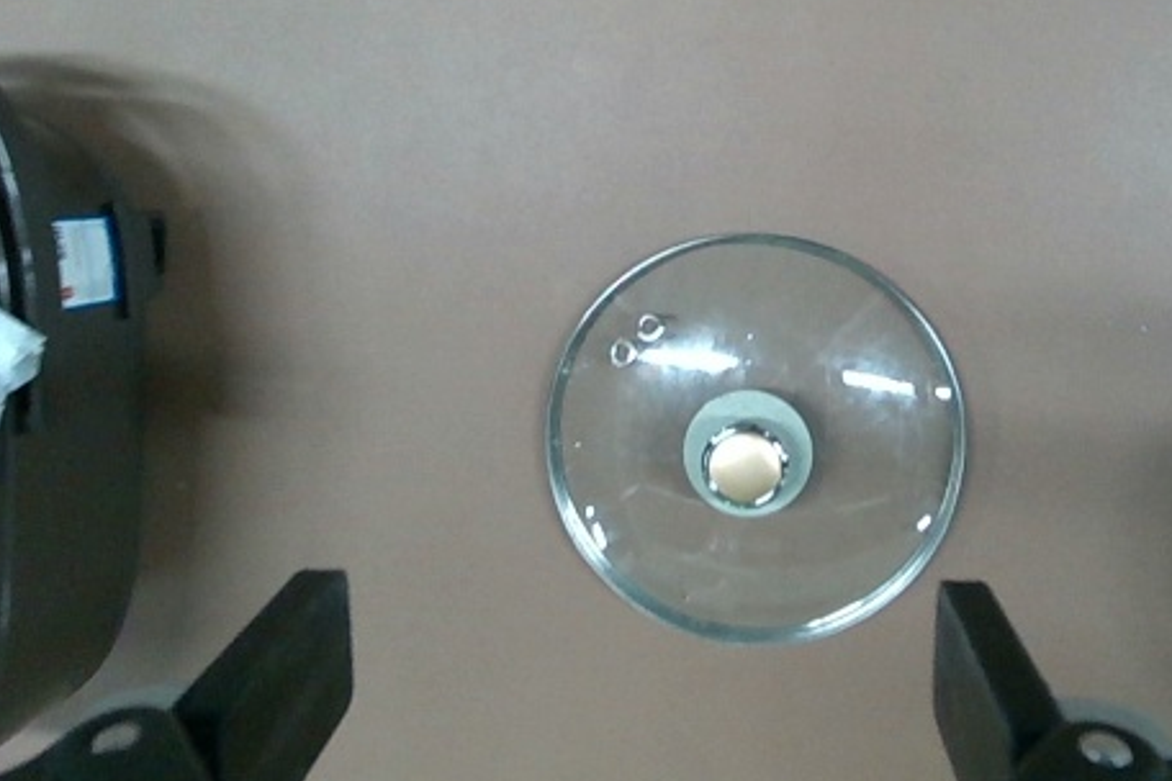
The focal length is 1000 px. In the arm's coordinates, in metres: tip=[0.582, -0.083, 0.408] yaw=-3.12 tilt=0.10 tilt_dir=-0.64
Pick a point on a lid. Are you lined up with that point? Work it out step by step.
Lid: pixel (759, 425)
Spot straight below the gripper: (745, 343)
Error right in the picture ≈ 0.009 m
Error up in the picture ≈ -0.041 m
Picture right, in the arm's axes = (cos(yaw), sin(yaw)) = (cos(-3.12), sin(-3.12)) = (-1.000, -0.022)
Picture up, in the arm's axes = (-sin(yaw), cos(yaw)) = (0.022, -1.000)
Move = error right * picture right + error up * picture up = 0.009 * (-1.000, -0.022) + (-0.041) * (0.022, -1.000) = (-0.010, 0.041) m
Goal = tip + move = (0.582, -0.083) + (-0.010, 0.041) = (0.572, -0.042) m
Distance to move = sqrt((-0.010)^2 + 0.041^2) = 0.042 m
Lined up (within 0.02 m)? 0.042 >= 0.02, so no
